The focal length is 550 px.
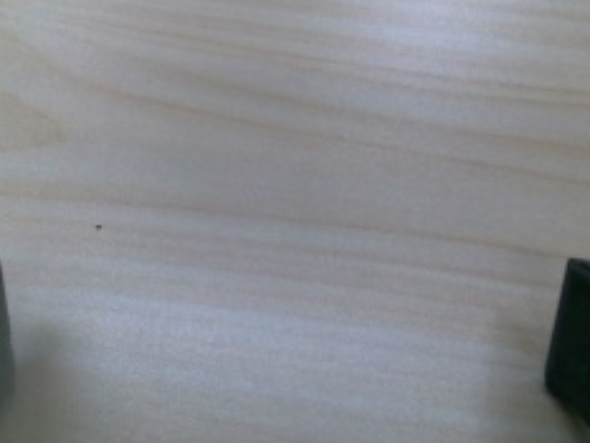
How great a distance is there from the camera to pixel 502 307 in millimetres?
109

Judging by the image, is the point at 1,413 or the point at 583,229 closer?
the point at 1,413

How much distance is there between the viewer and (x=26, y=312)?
0.098 metres

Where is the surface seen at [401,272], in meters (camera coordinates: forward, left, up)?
(0.110, -0.020, -0.010)

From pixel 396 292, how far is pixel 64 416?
0.212ft

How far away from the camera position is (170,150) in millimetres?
119

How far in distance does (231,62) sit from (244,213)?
0.043 metres

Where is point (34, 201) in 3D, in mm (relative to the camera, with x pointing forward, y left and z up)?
(109, 54, 4)

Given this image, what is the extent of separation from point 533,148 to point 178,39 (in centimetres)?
8.6

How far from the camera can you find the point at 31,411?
0.090m

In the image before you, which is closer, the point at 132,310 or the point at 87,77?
the point at 132,310

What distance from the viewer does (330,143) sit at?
0.124 metres

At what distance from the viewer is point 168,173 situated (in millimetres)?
116

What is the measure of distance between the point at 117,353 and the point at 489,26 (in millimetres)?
121

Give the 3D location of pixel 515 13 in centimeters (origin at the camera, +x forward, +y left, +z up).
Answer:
(15.1, -5.6, 5.3)

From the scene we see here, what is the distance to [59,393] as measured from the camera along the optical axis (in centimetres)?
9.2

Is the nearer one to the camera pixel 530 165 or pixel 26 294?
pixel 26 294

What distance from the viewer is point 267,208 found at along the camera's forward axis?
11.4cm

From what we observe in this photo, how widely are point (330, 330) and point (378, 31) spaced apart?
0.081 m

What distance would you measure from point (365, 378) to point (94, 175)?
0.068 meters

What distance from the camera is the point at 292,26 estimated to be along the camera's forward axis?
142 mm
